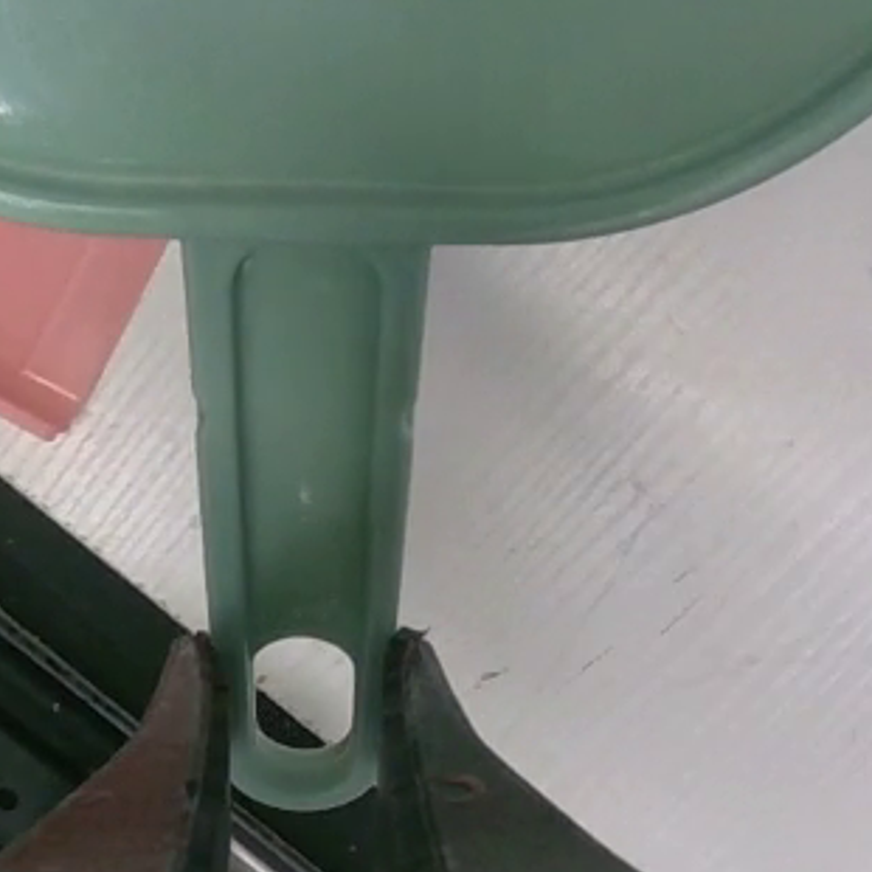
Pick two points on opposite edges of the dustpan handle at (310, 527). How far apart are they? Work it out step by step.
Actual size ≈ 2.1 cm
Opposite edges: (207, 524), (404, 530)
Size in pixels = √((404 - 207)² + (530 - 524)²) = 197 px
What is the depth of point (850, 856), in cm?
29.9
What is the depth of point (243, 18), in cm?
9.7
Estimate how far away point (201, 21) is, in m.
0.097
